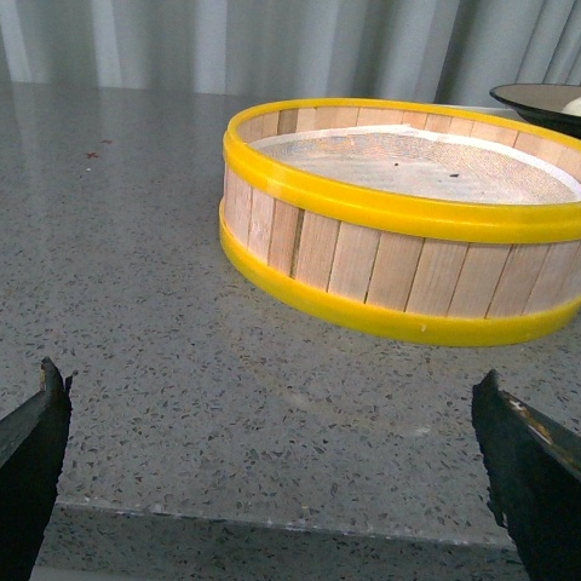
> Estimate the distance from the camera to the yellow-rimmed wooden steamer basket at x=391, y=265.
It's 0.206 m away.
> Is the gripper pointing at the yellow-rimmed wooden steamer basket at x=391, y=265 tightly enough, meaning within 0.05 m?
Nope.
